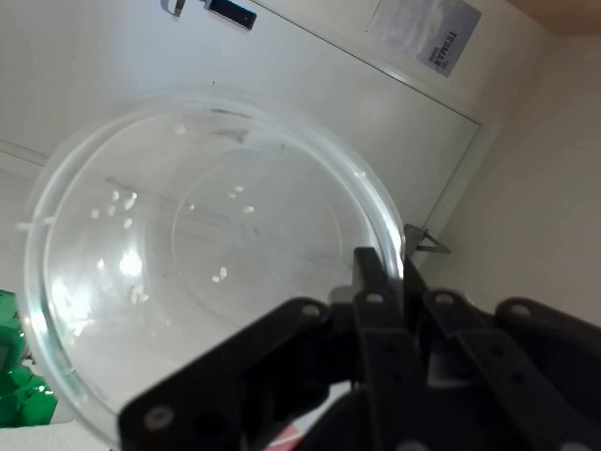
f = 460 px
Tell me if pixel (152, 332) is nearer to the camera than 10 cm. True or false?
false
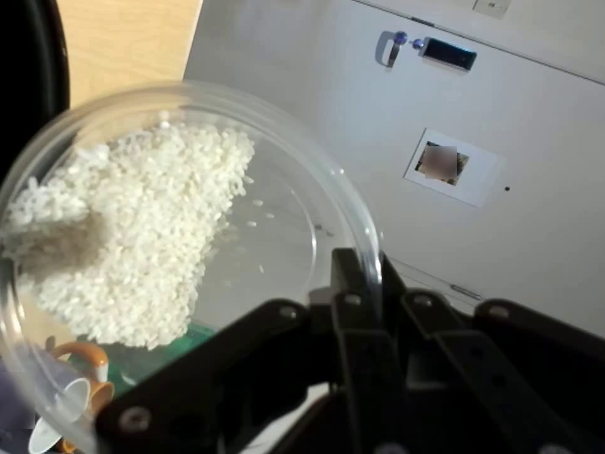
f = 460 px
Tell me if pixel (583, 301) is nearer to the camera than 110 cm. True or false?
false
